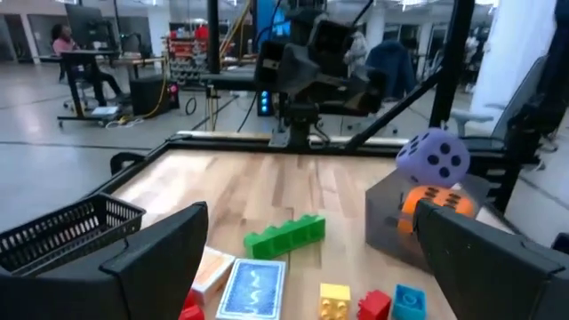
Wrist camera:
Which of the red block located at (374, 305) or the green block located at (303, 231) leaves more empty space between itself and the top of the image? -> the red block
If you cut the photo vertically between the green block located at (303, 231) and the orange block located at (443, 196), would the orange block located at (443, 196) be on the right-hand piece? -> yes
If I slice the image with a vertical cut through the gripper, which piece, left or right, would not contain the yellow block located at (334, 292)? -> left
If the image were flipped left-to-right, on which side of the orange block located at (443, 196) would the green block located at (303, 231) be, right or left? -> right
Moving the small blue block located at (410, 303) which way, left or right, would make it more off-centre in the picture? -> right
